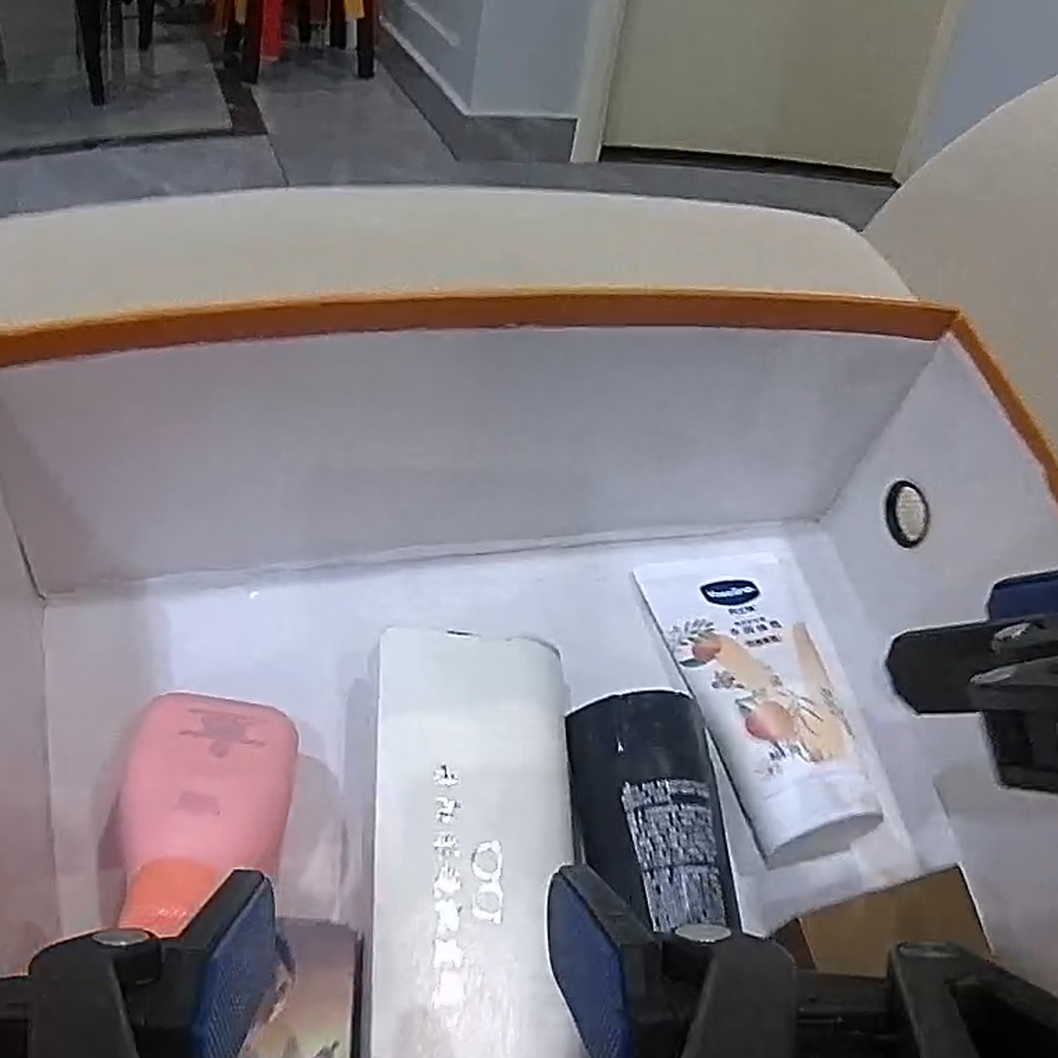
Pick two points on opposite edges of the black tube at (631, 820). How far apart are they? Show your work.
Actual size ≈ 4.1 cm
Endpoints: (578, 830), (720, 805)
Size in pixels = sqrt((720 - 578)^2 + (830 - 805)^2) = 144 px
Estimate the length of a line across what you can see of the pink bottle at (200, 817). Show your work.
Actual size ≈ 4.1 cm
Endpoints: (115, 803), (284, 832)
Size in pixels = sqrt((284 - 115)^2 + (832 - 803)^2) = 171 px
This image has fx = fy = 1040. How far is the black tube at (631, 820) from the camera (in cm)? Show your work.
Distance from the camera = focal length * actual size / size in pixels = 1040 * 4.1 / 144 = 29.6 cm
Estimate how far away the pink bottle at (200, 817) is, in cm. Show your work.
Distance from the camera = focal length * actual size / size in pixels = 1040 * 4.1 / 171 = 24.9 cm
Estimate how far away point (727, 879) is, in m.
0.271
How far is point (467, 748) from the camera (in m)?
0.281
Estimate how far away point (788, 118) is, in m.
1.743
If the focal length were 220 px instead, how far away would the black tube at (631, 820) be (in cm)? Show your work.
Distance from the camera = focal length * actual size / size in pixels = 220 * 4.1 / 144 = 6.3 cm
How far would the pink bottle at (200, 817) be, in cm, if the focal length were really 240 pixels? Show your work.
Distance from the camera = focal length * actual size / size in pixels = 240 * 4.1 / 171 = 5.8 cm
